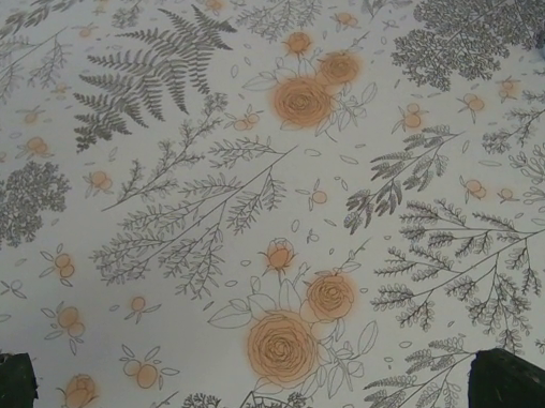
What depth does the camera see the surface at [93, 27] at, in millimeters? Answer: Approx. 372 millimeters.
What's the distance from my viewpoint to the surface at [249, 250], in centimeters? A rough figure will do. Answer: Approx. 29 centimeters.
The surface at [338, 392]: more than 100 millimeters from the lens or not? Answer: Yes.
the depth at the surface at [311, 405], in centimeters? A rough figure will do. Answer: Approx. 25 centimeters.
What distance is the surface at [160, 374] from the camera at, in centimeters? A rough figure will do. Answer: Approx. 26 centimeters.
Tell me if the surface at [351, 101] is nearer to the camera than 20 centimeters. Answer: No.
